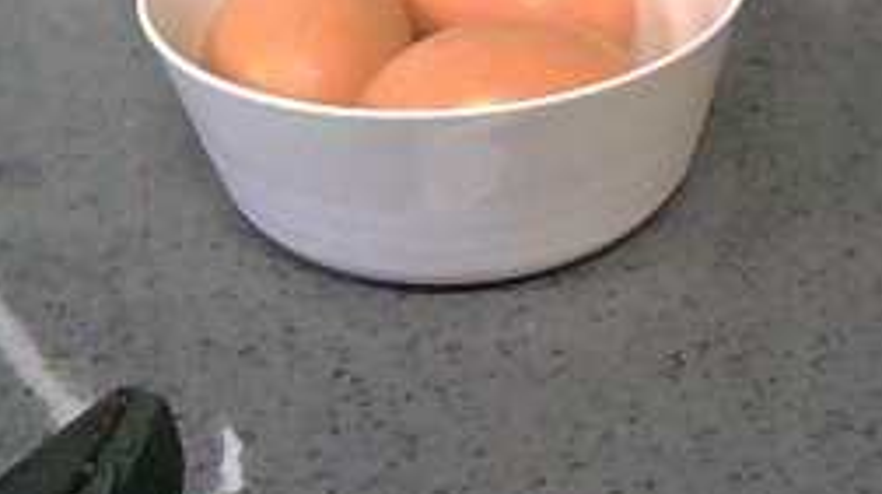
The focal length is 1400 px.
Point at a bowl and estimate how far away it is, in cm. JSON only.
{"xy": [505, 187], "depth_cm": 23.6}
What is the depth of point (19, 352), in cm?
24.6
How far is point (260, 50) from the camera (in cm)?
26.1
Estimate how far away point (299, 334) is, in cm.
24.9
